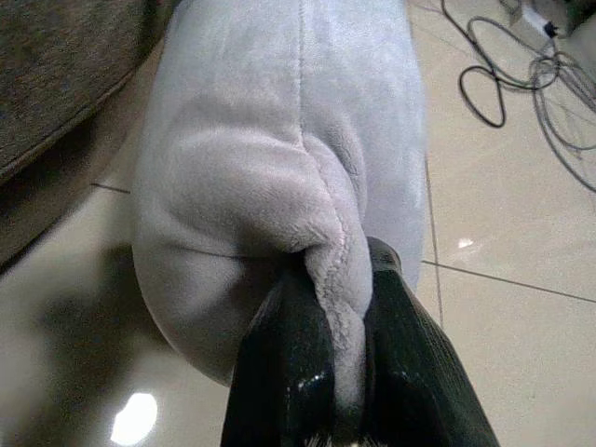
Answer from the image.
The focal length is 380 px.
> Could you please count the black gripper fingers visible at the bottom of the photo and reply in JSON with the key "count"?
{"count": 2}
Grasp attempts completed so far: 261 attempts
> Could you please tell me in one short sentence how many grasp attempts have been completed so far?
So far, 261 grasp attempts have been completed.
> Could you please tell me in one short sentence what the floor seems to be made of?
The floor seems to be made of glossy ceramic or stone tiles.
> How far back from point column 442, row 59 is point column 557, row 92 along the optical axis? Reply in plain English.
Point column 557, row 92 sits deeper in the scene than point column 442, row 59, by 222mm.
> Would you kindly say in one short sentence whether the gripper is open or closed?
The gripper is closed on a pinch of fabric.
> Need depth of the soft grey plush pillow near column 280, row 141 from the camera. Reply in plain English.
The photo places the soft grey plush pillow near column 280, row 141 at a depth of 89mm.
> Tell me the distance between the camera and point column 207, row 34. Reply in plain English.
Along the camera's viewing axis, point column 207, row 34 is 117mm out.
